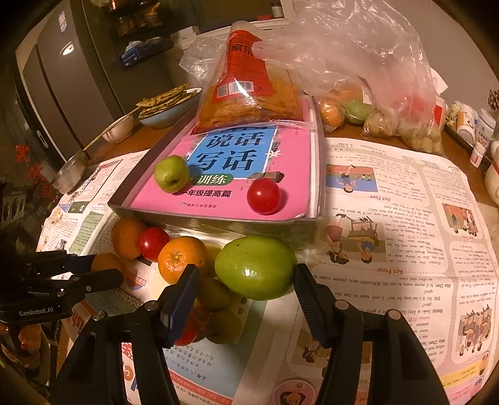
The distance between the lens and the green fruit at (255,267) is 108 millimetres.
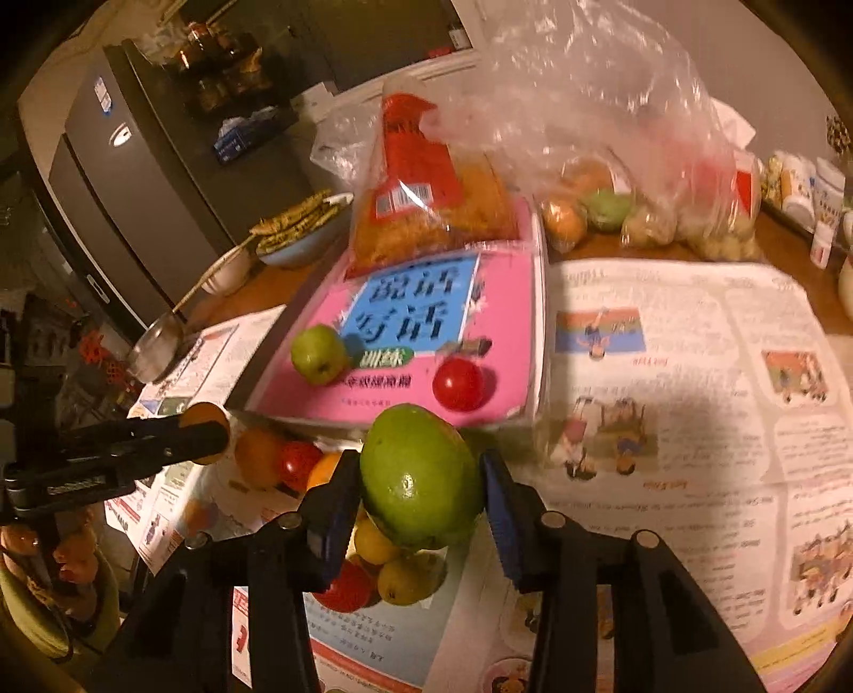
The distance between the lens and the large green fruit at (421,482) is 97 millimetres.
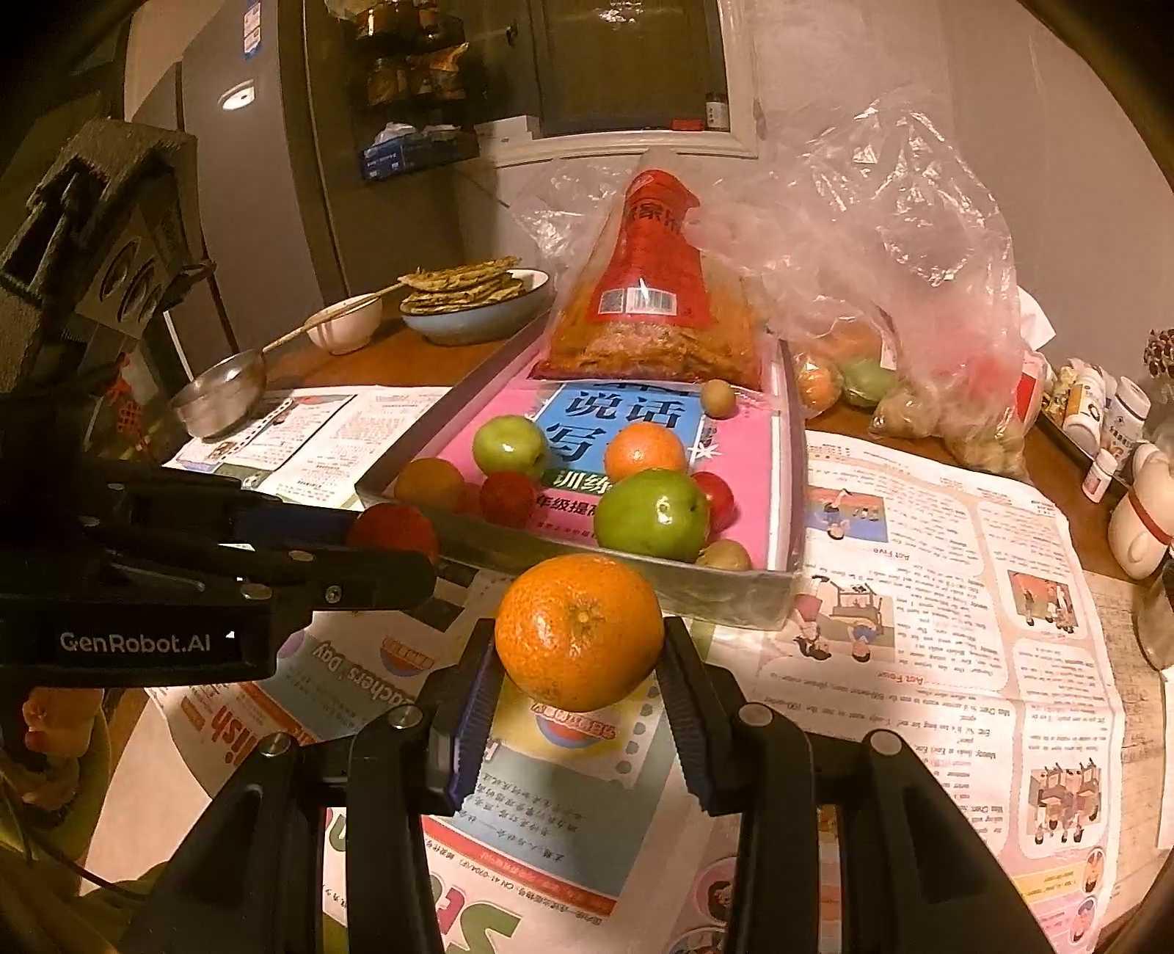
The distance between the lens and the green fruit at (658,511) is 171 millimetres.
